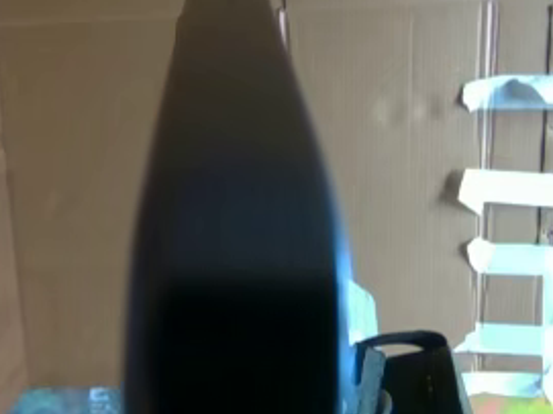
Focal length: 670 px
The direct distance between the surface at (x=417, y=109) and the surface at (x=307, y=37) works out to 20.0 cm.
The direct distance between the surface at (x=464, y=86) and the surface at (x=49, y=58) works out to 63.2 cm.
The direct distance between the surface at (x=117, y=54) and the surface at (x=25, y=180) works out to 24.9 cm.
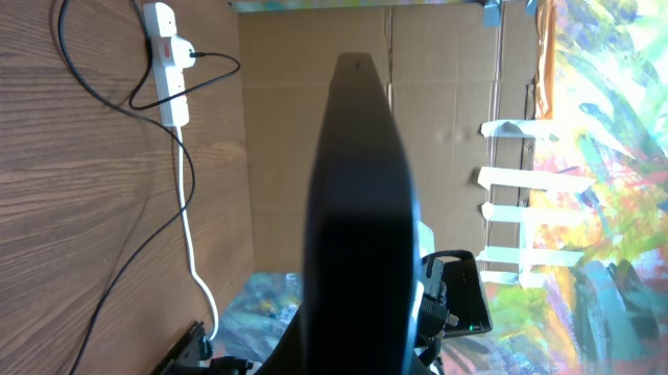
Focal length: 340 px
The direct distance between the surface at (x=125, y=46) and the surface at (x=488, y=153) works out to 93.2 cm.
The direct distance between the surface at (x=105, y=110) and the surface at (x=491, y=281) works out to 110.9 cm.
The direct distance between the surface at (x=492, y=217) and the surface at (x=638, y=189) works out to 43.1 cm.
